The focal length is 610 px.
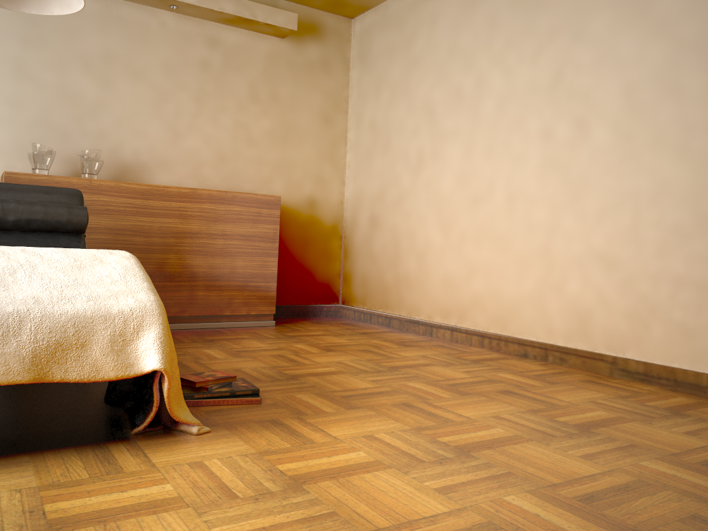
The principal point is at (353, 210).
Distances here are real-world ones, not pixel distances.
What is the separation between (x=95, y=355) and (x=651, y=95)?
2.55 metres

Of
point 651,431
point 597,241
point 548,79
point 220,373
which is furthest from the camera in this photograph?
point 548,79

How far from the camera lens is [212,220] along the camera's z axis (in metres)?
3.97

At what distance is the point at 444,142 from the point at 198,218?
1675 millimetres

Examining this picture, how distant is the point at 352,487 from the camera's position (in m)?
1.41

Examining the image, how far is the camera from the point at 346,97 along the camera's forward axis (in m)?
5.07

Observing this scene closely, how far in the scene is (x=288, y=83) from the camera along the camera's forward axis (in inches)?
189

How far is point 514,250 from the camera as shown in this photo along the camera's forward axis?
3.46 metres

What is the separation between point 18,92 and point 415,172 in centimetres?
260

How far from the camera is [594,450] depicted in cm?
176

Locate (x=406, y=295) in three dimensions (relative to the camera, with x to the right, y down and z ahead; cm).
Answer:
(37, 59, 425)

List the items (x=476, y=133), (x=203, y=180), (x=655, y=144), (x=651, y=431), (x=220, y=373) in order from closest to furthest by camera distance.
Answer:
(x=651, y=431), (x=220, y=373), (x=655, y=144), (x=476, y=133), (x=203, y=180)

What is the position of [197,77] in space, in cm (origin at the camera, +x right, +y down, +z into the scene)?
(-113, -96, 440)

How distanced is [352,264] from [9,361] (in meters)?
3.49

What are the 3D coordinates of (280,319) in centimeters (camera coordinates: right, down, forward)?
(-55, 82, 457)

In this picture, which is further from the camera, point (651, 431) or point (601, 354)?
point (601, 354)

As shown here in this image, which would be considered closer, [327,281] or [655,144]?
[655,144]

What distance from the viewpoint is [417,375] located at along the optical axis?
2.71m

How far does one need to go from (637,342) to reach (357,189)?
8.40 feet

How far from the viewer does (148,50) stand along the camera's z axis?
421 cm

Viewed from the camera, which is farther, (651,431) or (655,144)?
(655,144)

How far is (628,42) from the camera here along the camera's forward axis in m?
2.94

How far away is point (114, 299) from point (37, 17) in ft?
9.57
